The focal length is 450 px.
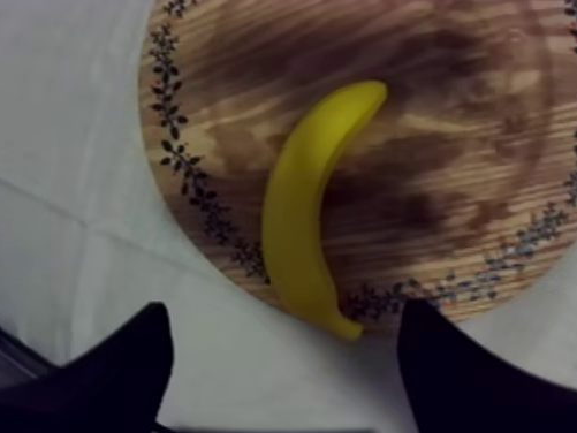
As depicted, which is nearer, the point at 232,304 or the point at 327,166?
the point at 327,166

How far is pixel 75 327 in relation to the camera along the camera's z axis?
336 millimetres

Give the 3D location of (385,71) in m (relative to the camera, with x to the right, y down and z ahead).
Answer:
(0.057, -0.085, 0.250)

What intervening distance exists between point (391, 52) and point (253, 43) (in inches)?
3.30

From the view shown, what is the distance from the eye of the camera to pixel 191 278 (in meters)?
0.301

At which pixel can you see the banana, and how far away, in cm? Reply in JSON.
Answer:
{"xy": [306, 207], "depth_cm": 23.9}

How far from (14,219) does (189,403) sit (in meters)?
0.214

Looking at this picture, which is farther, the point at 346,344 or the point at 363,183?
the point at 346,344

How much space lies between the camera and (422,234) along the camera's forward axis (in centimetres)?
25.6

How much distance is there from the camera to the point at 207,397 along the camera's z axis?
0.314 m

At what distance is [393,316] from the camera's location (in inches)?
10.24

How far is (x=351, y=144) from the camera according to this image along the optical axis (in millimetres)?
260

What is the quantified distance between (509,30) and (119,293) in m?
0.323

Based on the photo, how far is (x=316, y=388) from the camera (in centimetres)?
29.4

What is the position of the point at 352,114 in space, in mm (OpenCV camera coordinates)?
(34, -54, 232)

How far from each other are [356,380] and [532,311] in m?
0.126

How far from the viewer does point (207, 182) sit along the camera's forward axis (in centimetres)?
27.8

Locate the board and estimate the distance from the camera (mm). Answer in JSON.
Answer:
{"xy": [480, 151], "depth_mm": 244}

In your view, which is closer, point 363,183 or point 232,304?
point 363,183
